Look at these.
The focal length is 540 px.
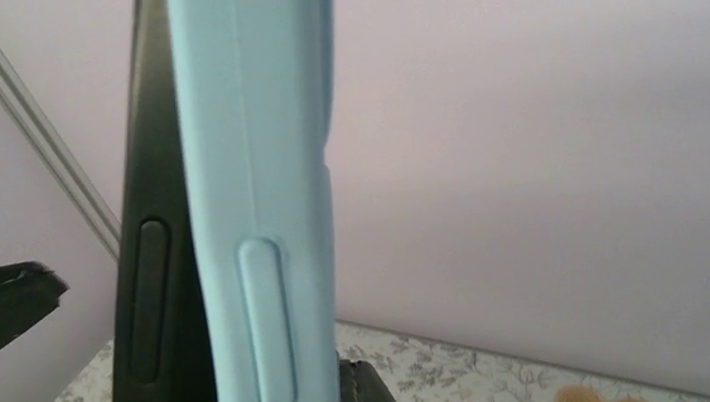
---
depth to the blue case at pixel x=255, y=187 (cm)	4.8
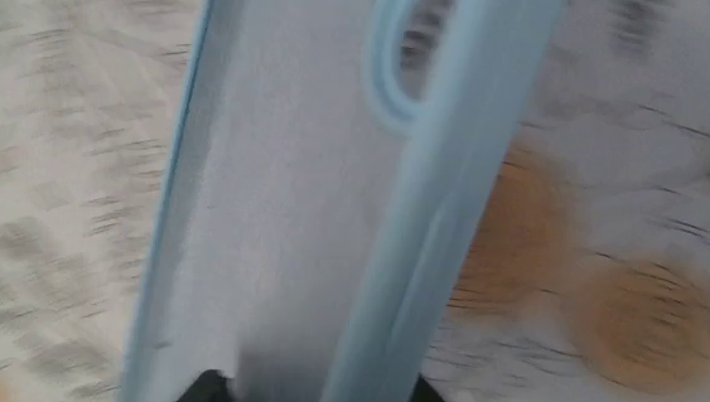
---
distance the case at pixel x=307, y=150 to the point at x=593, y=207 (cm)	6.0
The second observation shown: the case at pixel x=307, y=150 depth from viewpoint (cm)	11.6
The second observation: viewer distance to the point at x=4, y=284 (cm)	13.9
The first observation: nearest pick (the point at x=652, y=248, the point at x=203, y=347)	point at x=203, y=347
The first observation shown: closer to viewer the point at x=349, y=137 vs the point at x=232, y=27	point at x=232, y=27
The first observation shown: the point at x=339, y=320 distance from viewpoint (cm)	65.9
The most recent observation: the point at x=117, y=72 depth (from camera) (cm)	13.0
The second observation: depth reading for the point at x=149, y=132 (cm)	13.0
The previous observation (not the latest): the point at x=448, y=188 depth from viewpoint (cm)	44.6
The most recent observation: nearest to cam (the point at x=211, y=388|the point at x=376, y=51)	point at x=211, y=388
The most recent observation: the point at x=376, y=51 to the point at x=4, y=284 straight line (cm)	11.7
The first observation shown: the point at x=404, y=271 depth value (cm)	54.1
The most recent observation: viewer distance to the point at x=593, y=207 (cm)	11.7
